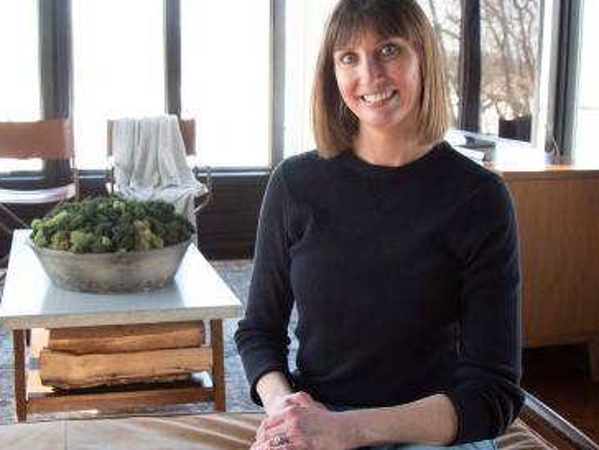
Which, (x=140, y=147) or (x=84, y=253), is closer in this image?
(x=84, y=253)

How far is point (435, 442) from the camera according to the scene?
4.43 ft

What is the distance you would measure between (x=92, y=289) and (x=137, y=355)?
23 cm

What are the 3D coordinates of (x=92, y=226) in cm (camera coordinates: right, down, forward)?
(-57, 0, 246)

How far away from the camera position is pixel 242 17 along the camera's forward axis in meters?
5.37

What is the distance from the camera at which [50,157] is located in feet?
15.5

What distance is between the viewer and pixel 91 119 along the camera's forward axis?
5.24 meters

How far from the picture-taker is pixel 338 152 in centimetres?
155

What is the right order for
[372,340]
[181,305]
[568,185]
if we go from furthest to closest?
[568,185]
[181,305]
[372,340]

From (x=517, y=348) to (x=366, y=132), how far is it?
1.42 ft

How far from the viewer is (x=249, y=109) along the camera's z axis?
550 cm

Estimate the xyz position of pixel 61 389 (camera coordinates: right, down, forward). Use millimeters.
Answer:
(-660, 456, 2452)

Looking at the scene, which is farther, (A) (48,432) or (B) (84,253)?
(B) (84,253)

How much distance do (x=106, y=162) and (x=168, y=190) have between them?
0.74m

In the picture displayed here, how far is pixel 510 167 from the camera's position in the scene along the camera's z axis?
3.22m

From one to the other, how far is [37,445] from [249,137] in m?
4.01

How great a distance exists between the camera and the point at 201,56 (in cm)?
535

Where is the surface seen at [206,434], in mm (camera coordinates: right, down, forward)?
(-178, 398, 1701)

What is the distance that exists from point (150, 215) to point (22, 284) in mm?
448

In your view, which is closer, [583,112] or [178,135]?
[583,112]

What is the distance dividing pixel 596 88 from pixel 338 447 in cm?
270

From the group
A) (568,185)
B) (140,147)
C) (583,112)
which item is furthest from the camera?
(140,147)

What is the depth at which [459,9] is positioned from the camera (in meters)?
3.82
